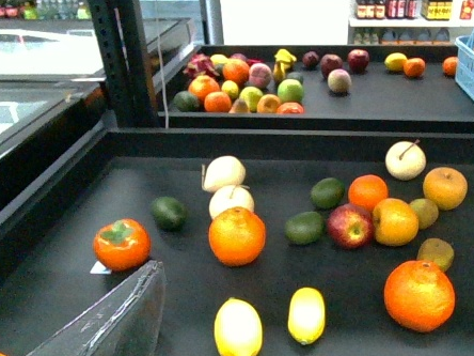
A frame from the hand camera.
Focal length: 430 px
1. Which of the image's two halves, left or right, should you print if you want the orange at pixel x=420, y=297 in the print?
Right.
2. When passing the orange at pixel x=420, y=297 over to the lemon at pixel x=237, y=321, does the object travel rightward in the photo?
No.
